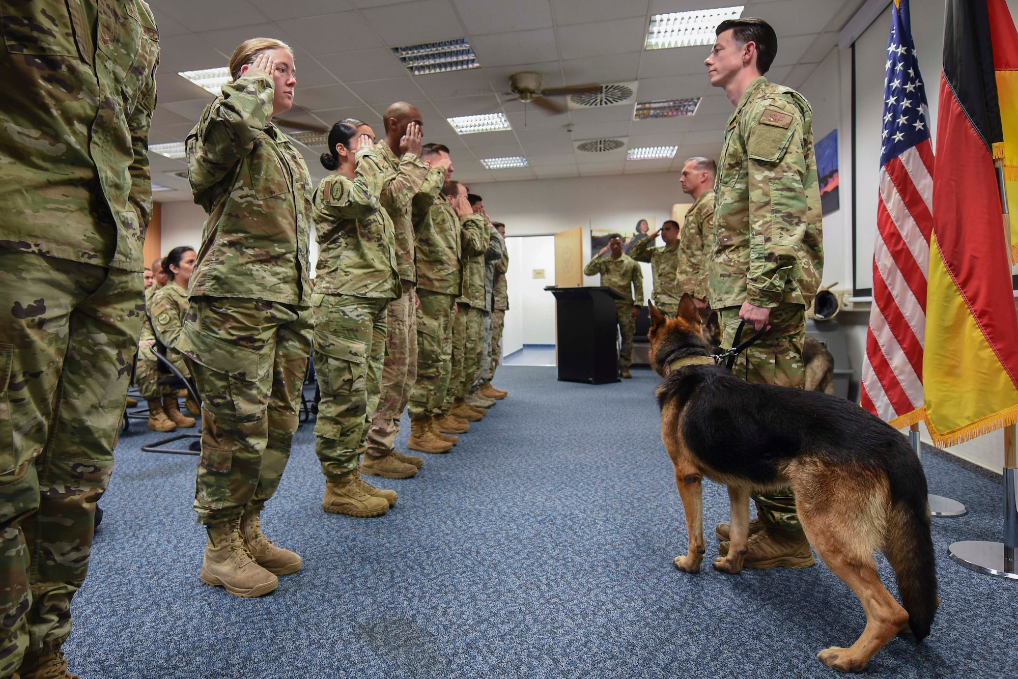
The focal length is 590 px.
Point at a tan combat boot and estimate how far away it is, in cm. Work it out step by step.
Location: (775, 549)
Edge pixels: (717, 548), (812, 550)
Span in pixels = √((812 - 717)² + (550 - 548)²) = 95 px
Real span ≈ 31.8 cm
Depth = focal length × real span / span in pixels = 590 × 31.8 / 95 = 197.5 cm
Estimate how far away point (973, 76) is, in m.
2.12
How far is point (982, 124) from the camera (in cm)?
209.1
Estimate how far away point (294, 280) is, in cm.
184.5
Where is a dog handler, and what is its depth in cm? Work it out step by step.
Location: (764, 246)
Edge pixels: (756, 18), (776, 564)
Span in pixels = √((776 - 756)² + (564 - 18)²) = 546 px
Real span ≈ 184.2 cm
Depth = focal length × real span / span in pixels = 590 × 184.2 / 546 = 199.0 cm
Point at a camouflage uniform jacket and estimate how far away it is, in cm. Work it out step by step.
Location: (249, 199)
Edge pixels: (237, 79), (259, 297)
Span in pixels = √((259 - 237)² + (297 - 79)²) = 219 px
Real span ≈ 65.1 cm
Depth = focal length × real span / span in pixels = 590 × 65.1 / 219 = 175.4 cm
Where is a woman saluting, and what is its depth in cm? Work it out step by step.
Location: (246, 314)
Edge pixels: (238, 595), (258, 37)
Span in pixels = √((258 - 238)² + (595 - 37)²) = 558 px
Real span ≈ 166.9 cm
Depth = focal length × real span / span in pixels = 590 × 166.9 / 558 = 176.5 cm
